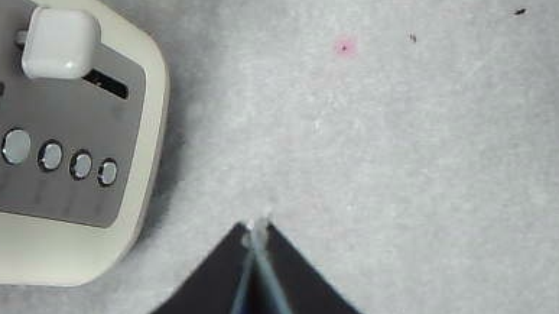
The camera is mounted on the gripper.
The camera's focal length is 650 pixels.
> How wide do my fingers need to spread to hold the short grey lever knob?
About 1.1 inches, judging by the image.
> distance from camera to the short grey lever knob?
It's roughly 9.3 inches from the lens.
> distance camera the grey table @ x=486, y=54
12.8 inches or so.
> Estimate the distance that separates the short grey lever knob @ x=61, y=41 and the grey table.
Approximately 8.0 inches.
